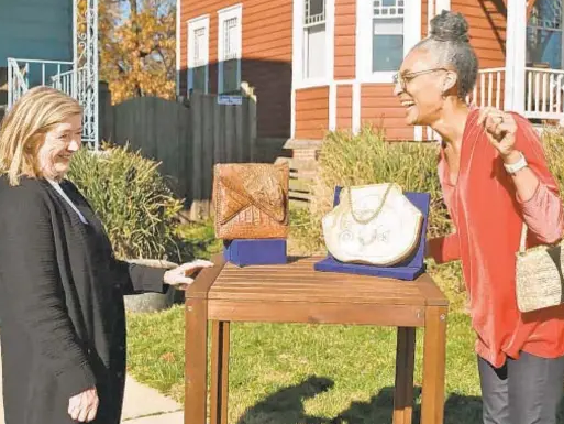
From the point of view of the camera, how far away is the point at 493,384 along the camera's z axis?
105 inches

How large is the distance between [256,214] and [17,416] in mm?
1081

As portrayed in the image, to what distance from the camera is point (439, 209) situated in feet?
26.1

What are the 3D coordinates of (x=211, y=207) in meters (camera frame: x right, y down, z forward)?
(-1.07, -0.07, 11.97)

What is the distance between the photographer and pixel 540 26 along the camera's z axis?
46.6 feet

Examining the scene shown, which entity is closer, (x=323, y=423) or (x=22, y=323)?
(x=22, y=323)

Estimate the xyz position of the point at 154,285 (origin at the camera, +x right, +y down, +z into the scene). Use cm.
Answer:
(-48, 28, 295)

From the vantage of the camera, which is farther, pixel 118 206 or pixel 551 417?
pixel 118 206

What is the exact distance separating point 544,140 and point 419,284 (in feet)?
17.0

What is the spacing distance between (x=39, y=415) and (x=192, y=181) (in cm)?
958

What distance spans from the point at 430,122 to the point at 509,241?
0.47 m

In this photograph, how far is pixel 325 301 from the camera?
238 centimetres

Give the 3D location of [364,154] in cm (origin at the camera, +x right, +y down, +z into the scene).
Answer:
(87, -60, 838)

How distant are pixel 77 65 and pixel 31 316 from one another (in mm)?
7560

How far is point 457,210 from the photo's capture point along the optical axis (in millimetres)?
2521

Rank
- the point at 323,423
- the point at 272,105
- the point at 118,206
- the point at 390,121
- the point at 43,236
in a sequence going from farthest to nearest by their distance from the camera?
the point at 272,105
the point at 390,121
the point at 118,206
the point at 323,423
the point at 43,236

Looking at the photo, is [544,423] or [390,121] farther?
[390,121]

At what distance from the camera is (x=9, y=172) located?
2.45m

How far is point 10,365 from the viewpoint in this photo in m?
2.49

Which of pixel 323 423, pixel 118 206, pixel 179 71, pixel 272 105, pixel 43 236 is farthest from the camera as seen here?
pixel 179 71

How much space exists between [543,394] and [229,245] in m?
1.22

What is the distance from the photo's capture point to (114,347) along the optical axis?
265 centimetres

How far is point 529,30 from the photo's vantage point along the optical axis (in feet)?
46.1
